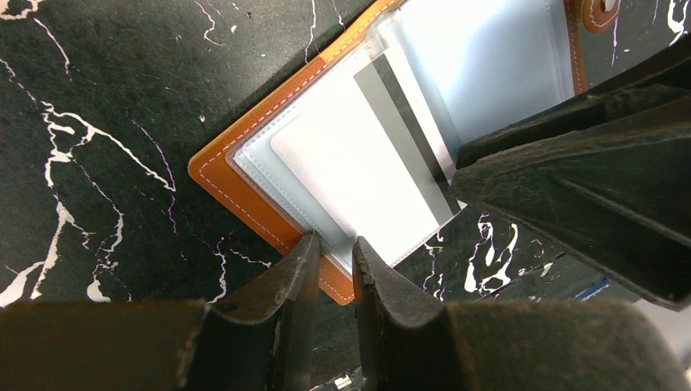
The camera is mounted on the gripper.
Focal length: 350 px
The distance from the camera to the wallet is 5 inches.
